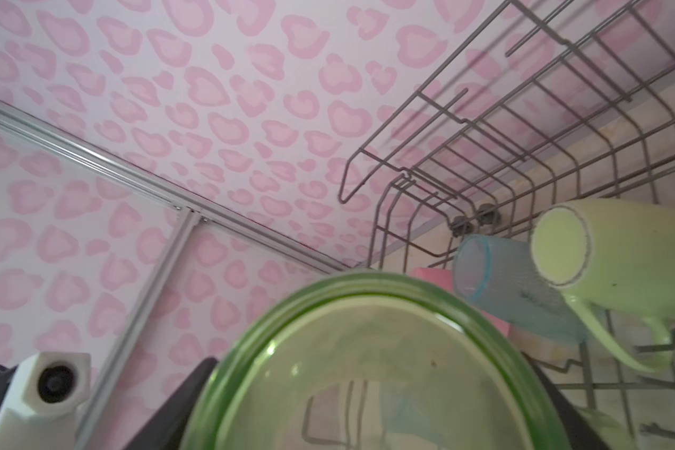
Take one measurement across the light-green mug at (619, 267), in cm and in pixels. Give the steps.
Actual size ~ 9.7 cm
Opposite edges: (583, 320), (662, 206)
Size in the image = sqrt((662 - 583)**2 + (320 - 206)**2) = 139 px
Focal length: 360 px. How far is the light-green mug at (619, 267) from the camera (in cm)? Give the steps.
Depth = focal length * actual size / size in the image = 360 * 9.7 / 139 = 25.1 cm
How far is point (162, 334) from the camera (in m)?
0.667
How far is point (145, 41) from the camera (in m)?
0.528
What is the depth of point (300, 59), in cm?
50.7
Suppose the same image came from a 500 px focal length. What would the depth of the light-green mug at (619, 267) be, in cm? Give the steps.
Depth = focal length * actual size / size in the image = 500 * 9.7 / 139 = 34.9 cm
